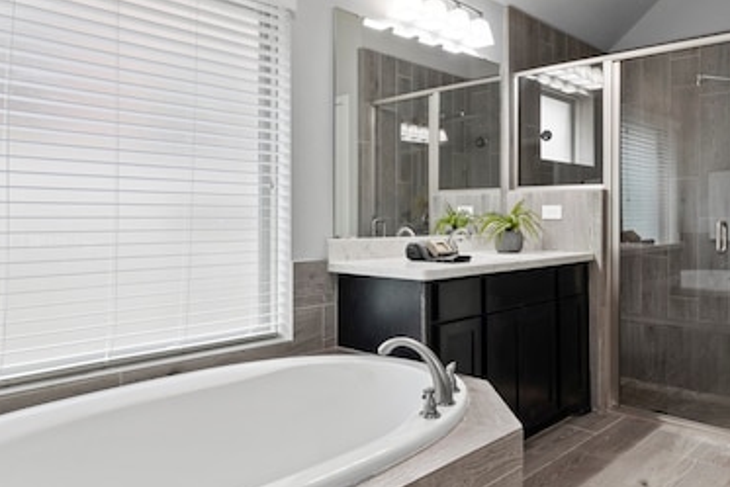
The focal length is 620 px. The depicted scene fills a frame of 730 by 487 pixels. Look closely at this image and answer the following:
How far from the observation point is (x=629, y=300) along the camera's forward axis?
3240 mm

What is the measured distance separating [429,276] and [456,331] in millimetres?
288

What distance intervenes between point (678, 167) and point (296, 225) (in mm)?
1942

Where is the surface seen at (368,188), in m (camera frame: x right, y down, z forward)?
(0.02, -0.25, 2.78)

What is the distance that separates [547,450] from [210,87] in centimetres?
205

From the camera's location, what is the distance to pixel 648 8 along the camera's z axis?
427 cm

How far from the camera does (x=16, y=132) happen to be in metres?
1.78

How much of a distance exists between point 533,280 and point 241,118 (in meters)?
1.49

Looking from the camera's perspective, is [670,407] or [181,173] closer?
[181,173]

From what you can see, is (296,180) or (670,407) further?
(670,407)

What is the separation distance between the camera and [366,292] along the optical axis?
251cm

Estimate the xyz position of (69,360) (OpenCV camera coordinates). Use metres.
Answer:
(-0.93, 0.37, 1.92)

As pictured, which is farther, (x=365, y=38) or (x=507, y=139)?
(x=507, y=139)

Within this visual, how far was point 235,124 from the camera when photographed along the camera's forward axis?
7.63ft

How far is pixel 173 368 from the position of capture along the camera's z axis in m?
2.14

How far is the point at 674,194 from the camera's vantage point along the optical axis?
309 centimetres

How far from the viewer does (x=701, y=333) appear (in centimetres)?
306

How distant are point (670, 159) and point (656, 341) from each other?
93 cm

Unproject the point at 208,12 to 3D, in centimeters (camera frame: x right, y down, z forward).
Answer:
(-58, -85, 223)

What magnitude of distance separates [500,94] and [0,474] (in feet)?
9.76

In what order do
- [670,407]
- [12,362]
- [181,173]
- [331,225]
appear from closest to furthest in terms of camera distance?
[12,362] < [181,173] < [331,225] < [670,407]

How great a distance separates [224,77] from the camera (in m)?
2.28

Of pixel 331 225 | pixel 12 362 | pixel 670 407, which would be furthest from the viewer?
pixel 670 407
